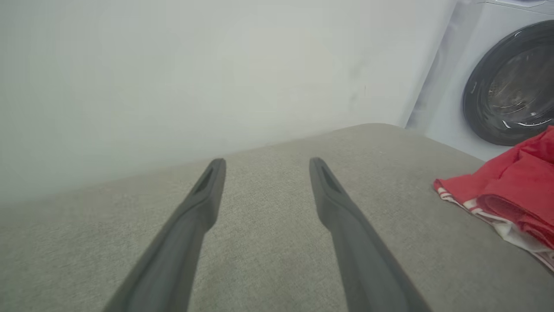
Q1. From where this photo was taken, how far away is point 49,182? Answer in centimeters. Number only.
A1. 36

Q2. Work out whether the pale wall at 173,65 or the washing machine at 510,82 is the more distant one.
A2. washing machine

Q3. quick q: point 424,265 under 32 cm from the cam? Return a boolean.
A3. True

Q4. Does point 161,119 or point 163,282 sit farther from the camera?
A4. point 161,119

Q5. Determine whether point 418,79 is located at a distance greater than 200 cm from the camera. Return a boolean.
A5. False

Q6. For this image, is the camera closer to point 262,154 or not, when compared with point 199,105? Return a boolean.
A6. True

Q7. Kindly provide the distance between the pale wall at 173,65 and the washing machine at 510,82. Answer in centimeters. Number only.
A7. 127

